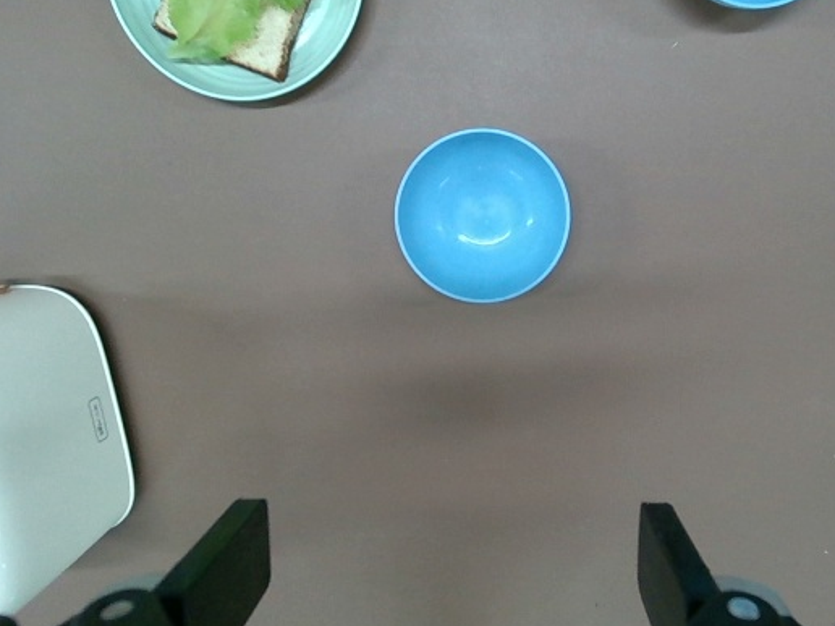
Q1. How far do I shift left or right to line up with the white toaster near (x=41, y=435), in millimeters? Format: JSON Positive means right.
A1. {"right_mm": -322}

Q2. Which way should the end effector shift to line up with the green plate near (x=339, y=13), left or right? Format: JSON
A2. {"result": "left"}

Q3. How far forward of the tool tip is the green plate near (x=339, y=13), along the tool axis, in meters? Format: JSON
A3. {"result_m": 0.35}

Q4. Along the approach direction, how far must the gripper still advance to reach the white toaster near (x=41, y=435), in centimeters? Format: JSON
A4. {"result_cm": 28}

